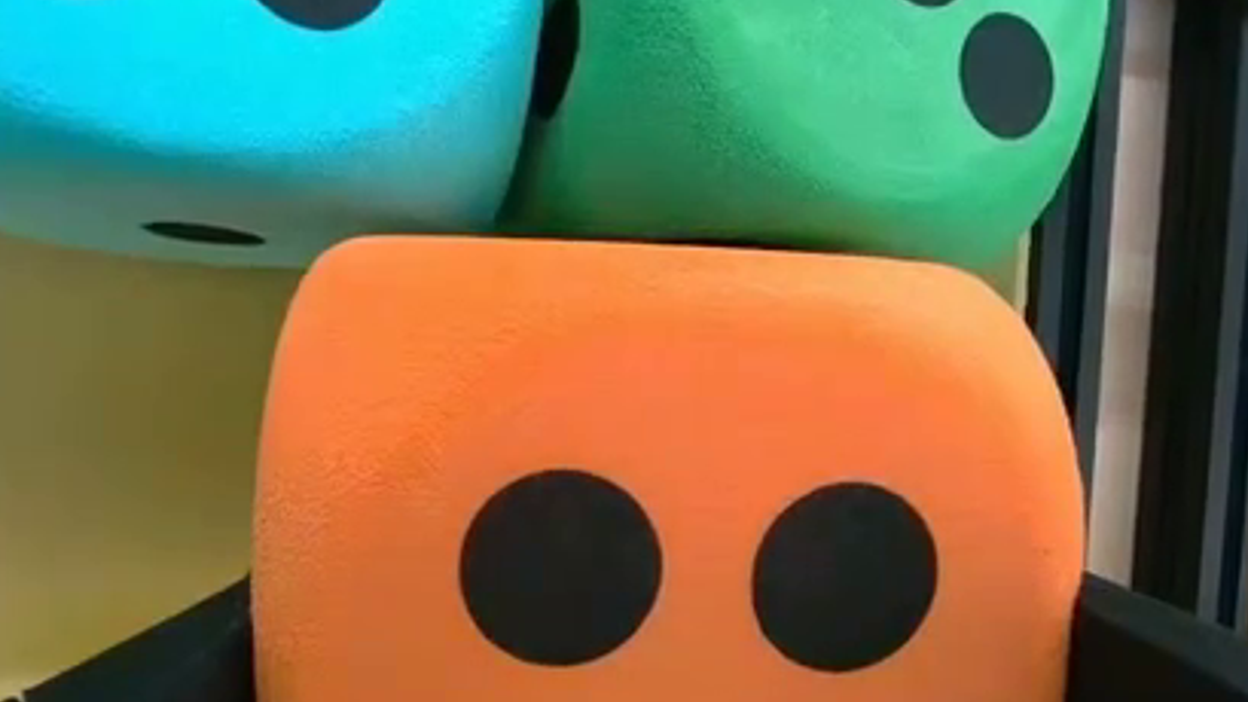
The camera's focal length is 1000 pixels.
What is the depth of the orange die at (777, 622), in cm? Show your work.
Real size ~ 7.6 cm
Endpoints: (254, 622), (1069, 622)
Apparent size = 1069 - 254 = 815 px
Distance = focal length * real size / apparent size = 1000 * 7.6 / 815 = 9.3 cm
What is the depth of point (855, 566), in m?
0.090
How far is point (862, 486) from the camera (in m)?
0.089
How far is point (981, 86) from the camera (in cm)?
13.1
